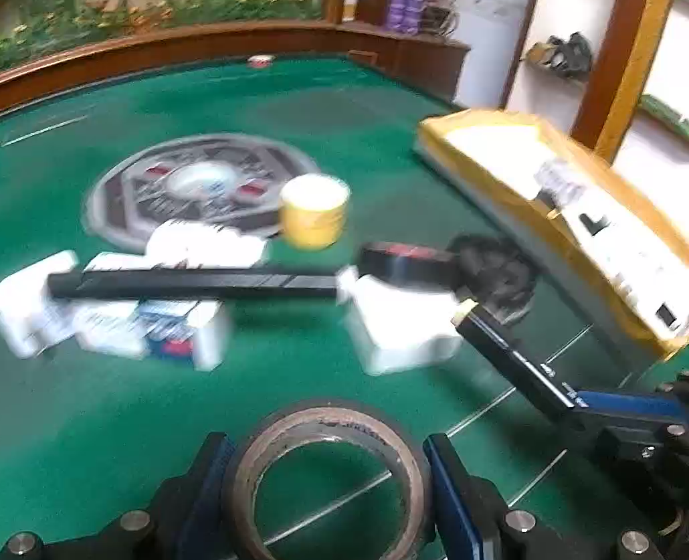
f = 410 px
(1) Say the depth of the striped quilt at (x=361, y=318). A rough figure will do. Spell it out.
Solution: not in the image
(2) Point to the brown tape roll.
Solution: (x=328, y=496)
